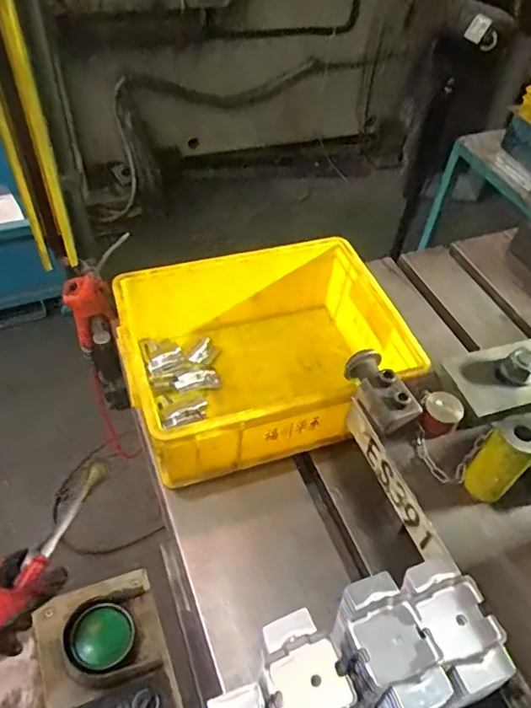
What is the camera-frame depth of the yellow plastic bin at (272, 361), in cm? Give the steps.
Edges: (127, 391), (401, 316)
Real span across the view: about 37.6 cm
Span in the image = sqrt((401 - 127)^2 + (391 - 316)^2) = 284 px
Focal length: about 540 px
Distance from the camera = focal length * real span / span in the image = 540 * 37.6 / 284 = 71.5 cm
